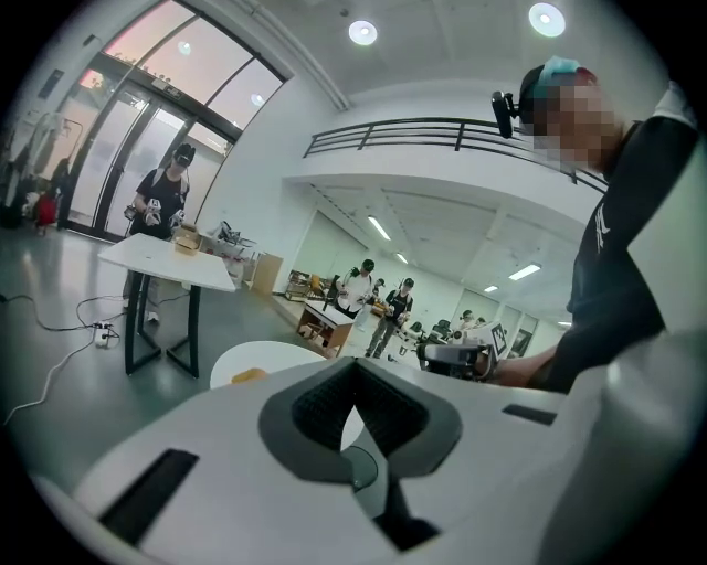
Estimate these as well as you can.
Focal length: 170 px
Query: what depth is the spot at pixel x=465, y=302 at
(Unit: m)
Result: Around 5.17 m.
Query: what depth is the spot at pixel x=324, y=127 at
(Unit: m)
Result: Around 3.21 m.
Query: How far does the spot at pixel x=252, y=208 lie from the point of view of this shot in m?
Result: Around 2.93 m.
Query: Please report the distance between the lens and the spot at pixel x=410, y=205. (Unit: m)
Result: Around 2.79 m.
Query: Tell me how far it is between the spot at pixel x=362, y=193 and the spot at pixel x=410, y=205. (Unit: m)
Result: Around 0.98 m.
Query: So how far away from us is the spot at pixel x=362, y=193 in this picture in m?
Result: Around 3.12 m.
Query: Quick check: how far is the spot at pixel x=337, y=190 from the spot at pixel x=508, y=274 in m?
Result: Around 4.58 m.
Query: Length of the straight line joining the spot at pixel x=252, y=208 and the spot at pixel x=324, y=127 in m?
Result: Around 2.65 m.
